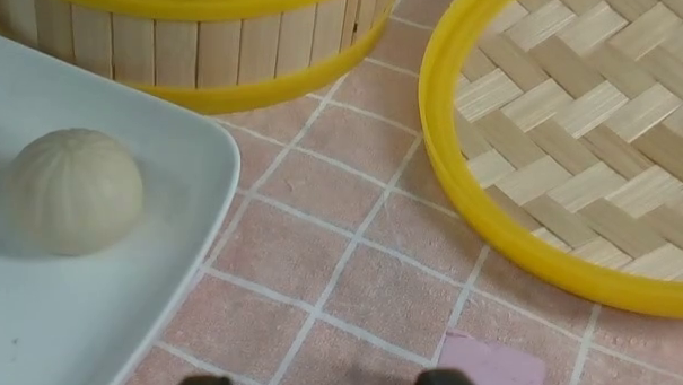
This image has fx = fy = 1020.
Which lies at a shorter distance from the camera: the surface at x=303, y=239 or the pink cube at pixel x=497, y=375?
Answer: pink cube at pixel x=497, y=375
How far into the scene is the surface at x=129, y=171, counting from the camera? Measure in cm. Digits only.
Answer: 38.7
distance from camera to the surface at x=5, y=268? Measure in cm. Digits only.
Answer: 38.4
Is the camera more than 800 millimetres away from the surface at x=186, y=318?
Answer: No
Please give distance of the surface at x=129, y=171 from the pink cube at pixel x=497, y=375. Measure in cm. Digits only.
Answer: 15.6
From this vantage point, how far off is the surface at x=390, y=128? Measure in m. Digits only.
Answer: 0.471
